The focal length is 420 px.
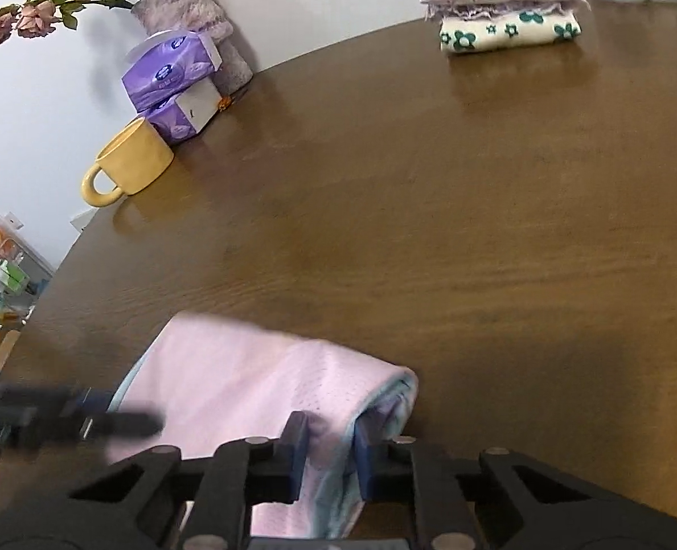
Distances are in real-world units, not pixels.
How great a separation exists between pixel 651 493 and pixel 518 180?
7.70 inches

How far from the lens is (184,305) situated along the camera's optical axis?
308mm

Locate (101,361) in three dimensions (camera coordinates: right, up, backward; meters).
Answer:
(-0.200, -0.069, -0.314)

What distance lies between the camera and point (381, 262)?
250mm

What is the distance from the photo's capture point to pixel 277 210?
338mm

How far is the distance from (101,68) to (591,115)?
3.145 feet

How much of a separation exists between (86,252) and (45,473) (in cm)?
33.2

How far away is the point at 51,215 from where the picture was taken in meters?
1.250

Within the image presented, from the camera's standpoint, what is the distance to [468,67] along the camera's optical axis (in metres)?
0.386

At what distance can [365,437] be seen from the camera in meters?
0.106

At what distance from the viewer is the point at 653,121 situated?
23.2 cm

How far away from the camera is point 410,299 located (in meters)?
0.221

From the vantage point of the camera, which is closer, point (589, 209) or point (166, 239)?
point (589, 209)

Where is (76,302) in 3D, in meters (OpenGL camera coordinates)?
(-0.298, -0.024, -0.419)

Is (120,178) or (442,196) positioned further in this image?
(120,178)

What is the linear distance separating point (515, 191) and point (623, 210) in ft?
0.227

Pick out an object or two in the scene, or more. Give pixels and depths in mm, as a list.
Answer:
- yellow mug (132, 160): 523 mm

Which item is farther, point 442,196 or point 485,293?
point 442,196
